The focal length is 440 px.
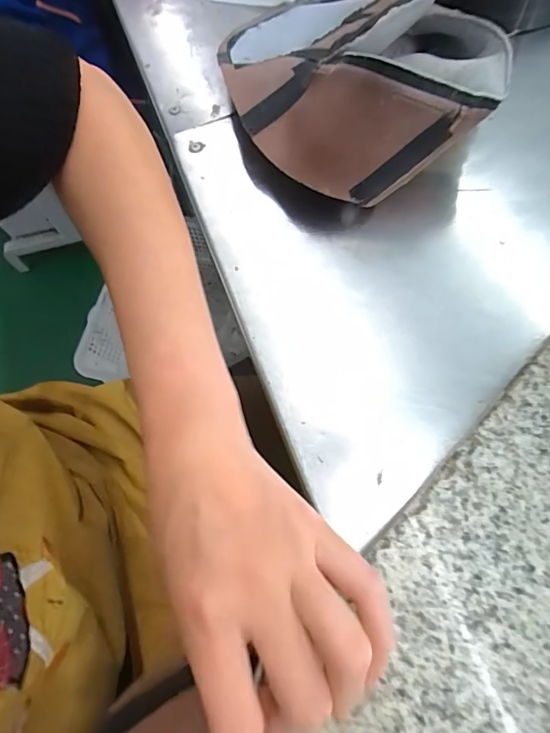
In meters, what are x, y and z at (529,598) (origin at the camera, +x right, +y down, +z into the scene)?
(0.109, 0.099, 0.211)

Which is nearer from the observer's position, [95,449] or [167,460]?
[167,460]

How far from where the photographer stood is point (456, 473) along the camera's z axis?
0.229m

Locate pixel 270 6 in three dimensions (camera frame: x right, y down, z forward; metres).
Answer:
(-0.006, -0.364, 0.404)

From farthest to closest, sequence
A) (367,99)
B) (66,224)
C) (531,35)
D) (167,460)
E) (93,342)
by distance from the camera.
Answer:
(66,224) → (93,342) → (531,35) → (367,99) → (167,460)

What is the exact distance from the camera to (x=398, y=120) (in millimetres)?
247

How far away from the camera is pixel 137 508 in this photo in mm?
377

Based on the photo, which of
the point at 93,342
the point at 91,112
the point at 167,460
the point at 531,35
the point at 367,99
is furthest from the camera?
the point at 93,342

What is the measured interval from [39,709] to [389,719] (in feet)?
0.555

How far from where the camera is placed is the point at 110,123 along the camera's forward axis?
22.7cm

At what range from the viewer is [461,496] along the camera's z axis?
226mm

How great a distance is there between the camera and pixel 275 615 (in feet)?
0.557

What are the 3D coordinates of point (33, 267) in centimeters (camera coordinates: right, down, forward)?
(-70.2, -29.2, 122.7)

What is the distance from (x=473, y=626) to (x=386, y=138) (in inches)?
9.96

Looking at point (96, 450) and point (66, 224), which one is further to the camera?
point (66, 224)

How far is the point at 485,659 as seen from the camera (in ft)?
0.673

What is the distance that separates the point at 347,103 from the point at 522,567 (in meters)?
0.261

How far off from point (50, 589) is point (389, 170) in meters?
0.316

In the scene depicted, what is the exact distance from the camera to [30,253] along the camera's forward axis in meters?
1.196

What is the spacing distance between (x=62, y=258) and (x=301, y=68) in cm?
111.5

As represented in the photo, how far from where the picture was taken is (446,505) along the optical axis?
225 millimetres

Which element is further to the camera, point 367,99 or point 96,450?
point 96,450

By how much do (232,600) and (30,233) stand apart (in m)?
1.279
